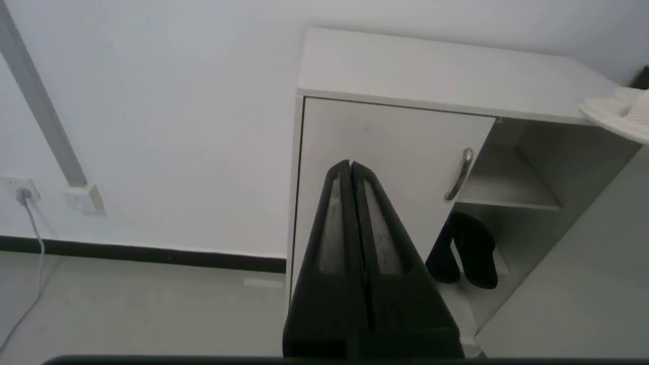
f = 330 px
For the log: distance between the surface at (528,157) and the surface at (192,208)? 76.3 centimetres
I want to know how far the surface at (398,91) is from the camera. 36.8 centimetres
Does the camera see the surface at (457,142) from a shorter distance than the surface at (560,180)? Yes
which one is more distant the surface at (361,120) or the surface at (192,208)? The surface at (192,208)
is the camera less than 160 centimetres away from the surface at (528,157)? Yes
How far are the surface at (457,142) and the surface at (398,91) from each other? 9.8 centimetres
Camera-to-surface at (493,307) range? 71.7 centimetres
